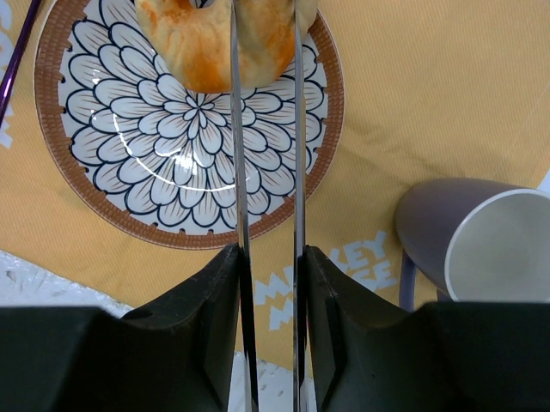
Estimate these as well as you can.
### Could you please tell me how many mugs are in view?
There is one mug in view.

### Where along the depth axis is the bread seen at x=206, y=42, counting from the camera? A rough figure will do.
Its depth is about 19cm.

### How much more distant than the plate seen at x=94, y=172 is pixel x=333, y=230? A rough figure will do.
Roughly 4cm.

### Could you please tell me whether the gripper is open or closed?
Open, with a visible gap.

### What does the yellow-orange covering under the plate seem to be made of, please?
Fabric, it seems.

